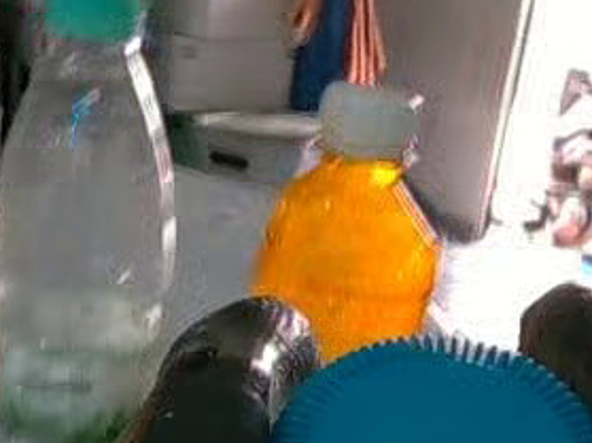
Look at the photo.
Please tell me the depth of pixel <49, 422> as seen from the camera. A rough figure will do.
=> 0.30 m
How far is pixel <51, 66> from me, looking through this camera? A rough figure will do.
=> 0.30 m
Could you tell me how far apart pixel <578, 361> and pixel <272, 439> really are? A rough figure will do.
=> 0.03 m
What's the spatial distance between pixel <202, 357> and pixel <51, 66>? A rough figure will do.
=> 0.24 m
Where along the depth axis is pixel <202, 357>, counting from the camera? A rough figure will do.
=> 0.08 m
